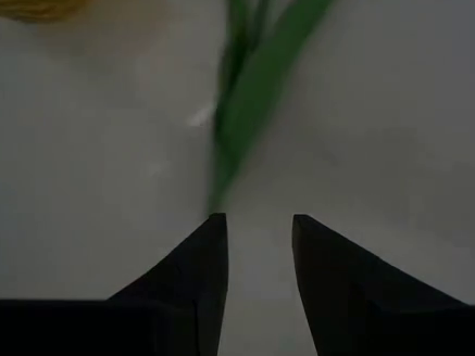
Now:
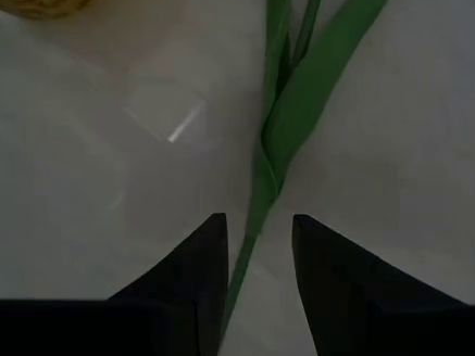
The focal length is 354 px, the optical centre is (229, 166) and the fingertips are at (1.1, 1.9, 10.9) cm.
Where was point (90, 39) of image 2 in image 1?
[83, 38]
